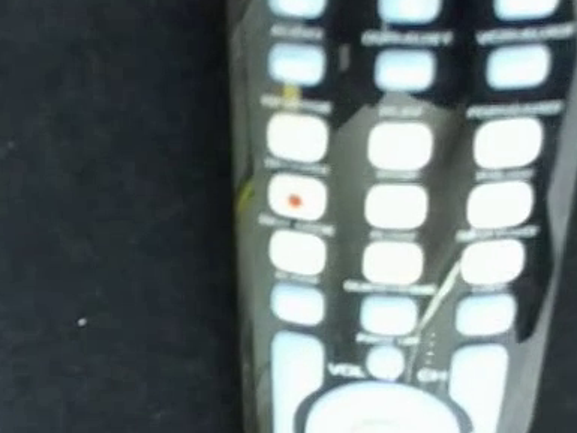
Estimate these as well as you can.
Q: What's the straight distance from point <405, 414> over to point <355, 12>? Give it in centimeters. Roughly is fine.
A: 7 cm
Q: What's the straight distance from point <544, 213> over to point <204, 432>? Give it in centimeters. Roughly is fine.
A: 8 cm
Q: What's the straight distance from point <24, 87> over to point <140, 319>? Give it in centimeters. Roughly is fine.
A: 5 cm
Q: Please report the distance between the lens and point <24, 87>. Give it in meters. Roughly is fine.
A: 0.16 m
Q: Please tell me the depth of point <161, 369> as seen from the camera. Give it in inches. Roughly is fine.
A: 8 in
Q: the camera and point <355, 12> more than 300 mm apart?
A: no
